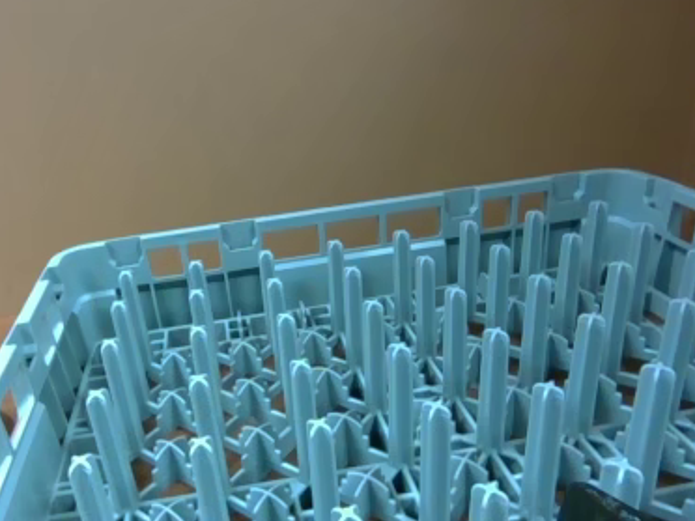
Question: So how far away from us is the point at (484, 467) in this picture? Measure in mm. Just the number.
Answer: 350

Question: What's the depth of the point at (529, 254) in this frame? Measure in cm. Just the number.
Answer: 53.5

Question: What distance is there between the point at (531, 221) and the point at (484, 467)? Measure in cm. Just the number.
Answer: 24.2

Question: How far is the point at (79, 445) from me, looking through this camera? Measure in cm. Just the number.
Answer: 35.7

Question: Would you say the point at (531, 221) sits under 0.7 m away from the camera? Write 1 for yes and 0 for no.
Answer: 1

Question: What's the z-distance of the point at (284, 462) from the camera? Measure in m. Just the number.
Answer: 0.365

